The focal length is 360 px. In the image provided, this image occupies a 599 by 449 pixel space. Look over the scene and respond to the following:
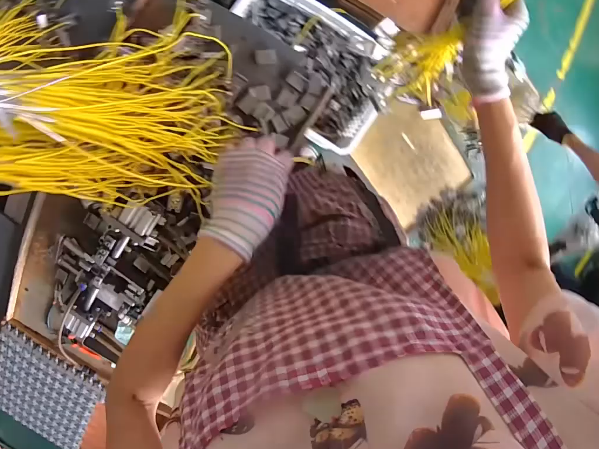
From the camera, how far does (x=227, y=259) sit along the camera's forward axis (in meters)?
0.37

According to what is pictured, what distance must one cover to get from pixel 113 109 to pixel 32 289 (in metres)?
0.57

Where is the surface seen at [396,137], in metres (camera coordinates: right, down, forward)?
(0.391, -0.351, 1.391)

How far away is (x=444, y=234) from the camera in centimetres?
116.0

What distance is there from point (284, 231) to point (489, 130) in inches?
10.38

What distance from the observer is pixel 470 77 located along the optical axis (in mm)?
318

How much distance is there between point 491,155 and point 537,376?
22.9 cm

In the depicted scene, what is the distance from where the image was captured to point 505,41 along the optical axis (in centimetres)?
27.7

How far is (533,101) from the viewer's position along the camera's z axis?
143.7cm

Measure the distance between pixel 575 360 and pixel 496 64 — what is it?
269 mm

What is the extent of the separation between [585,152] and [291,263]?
96.6 centimetres

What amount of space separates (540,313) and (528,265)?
0.393 feet

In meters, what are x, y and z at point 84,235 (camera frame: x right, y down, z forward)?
(-0.426, 0.019, 0.626)

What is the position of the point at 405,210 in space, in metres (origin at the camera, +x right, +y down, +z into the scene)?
(0.464, -0.064, 1.538)

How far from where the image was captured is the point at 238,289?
434mm

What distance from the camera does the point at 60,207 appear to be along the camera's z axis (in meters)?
0.64

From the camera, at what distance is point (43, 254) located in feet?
2.08

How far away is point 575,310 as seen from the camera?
192 mm
